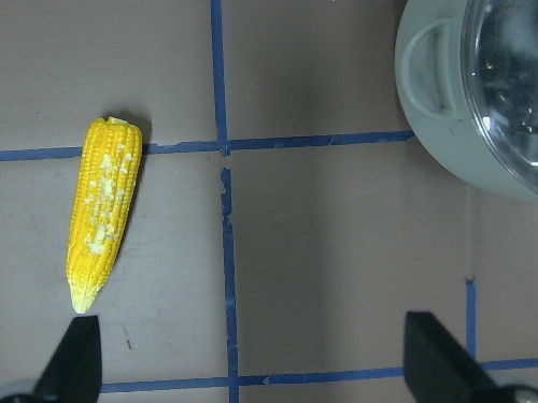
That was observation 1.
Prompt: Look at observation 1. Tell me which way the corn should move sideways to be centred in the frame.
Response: right

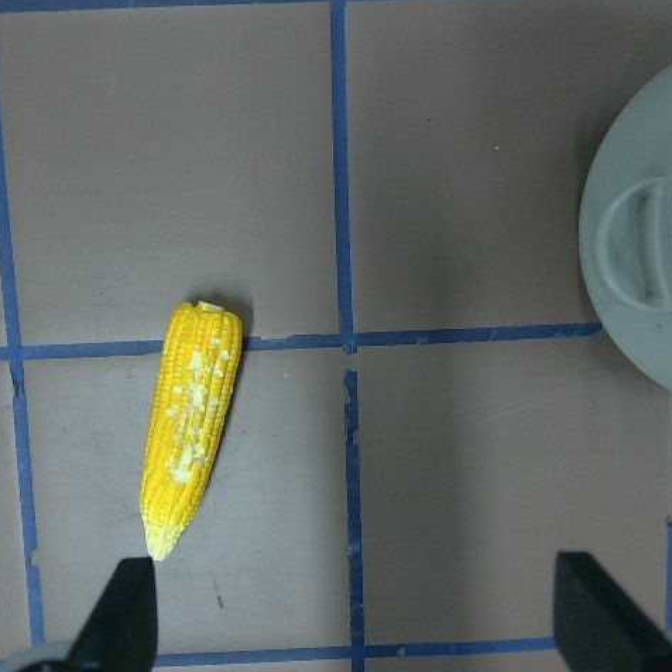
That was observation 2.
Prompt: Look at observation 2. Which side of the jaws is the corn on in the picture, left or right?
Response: left

